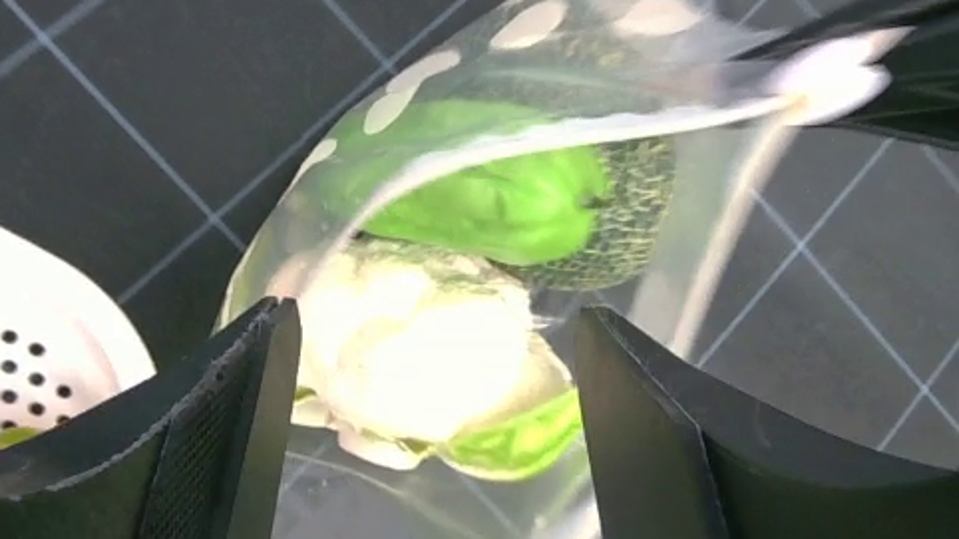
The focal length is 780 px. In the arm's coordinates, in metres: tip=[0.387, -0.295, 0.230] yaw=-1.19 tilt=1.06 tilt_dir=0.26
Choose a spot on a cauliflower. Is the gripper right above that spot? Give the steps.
Cauliflower: pixel (414, 343)
Where the gripper would land: (369, 335)
Error right in the image ≈ 0.014 m
Error up in the image ≈ -0.002 m
Image right, in the arm's axes = (cos(yaw), sin(yaw)) = (cos(-1.19), sin(-1.19)) = (0.372, -0.928)
Image up, in the arm's axes = (-sin(yaw), cos(yaw)) = (0.928, 0.372)
Move = error right * image right + error up * image up = 0.014 * (0.372, -0.928) + (-0.002) * (0.928, 0.372) = (0.003, -0.014) m
Goal = tip + move = (0.387, -0.295) + (0.003, -0.014) = (0.390, -0.309) m
Distance to move = sqrt(0.003^2 + (-0.014)^2) = 0.014 m
Lined up (within 0.02 m)? 0.014 < 0.02, so yes
